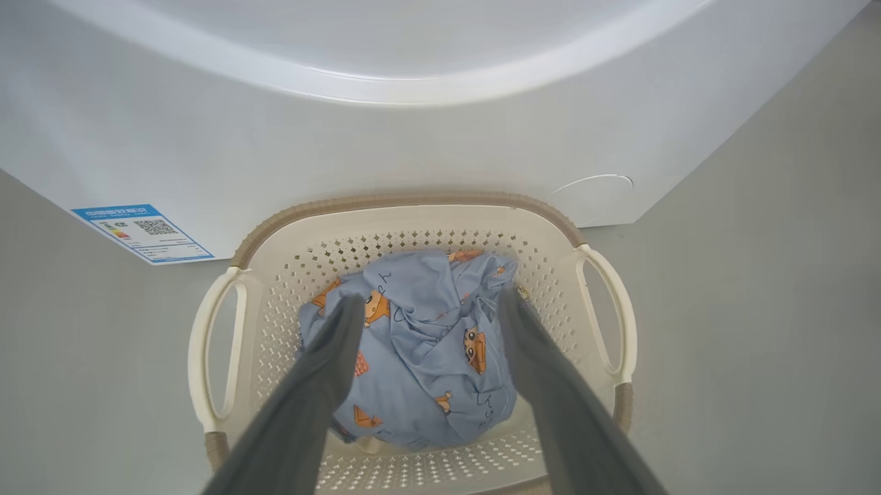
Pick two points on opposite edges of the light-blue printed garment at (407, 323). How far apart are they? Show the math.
True size ≈ 16.3 cm
Endpoints: (407, 252), (408, 447)
Apparent size = √((408 − 407)² + (447 − 252)²) = 195 px
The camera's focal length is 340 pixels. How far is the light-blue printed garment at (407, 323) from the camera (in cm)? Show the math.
Distance from the camera = focal length × true size / apparent size = 340 × 16.3 / 195 = 28.4 cm
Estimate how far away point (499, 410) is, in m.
0.301
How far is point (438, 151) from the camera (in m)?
0.260
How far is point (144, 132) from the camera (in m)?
0.202
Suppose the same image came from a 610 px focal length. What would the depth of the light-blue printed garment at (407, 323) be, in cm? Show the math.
Distance from the camera = focal length × true size / apparent size = 610 × 16.3 / 195 = 51.0 cm
